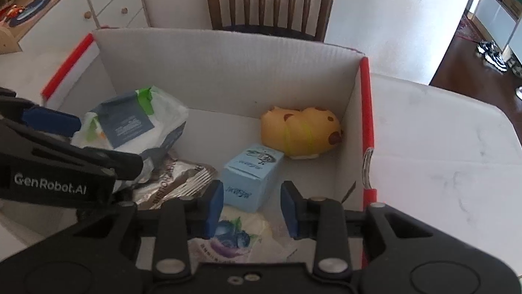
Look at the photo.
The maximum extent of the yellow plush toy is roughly 74 millimeters.
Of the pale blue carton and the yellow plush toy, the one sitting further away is the yellow plush toy.
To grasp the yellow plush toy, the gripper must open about 43 millimeters.
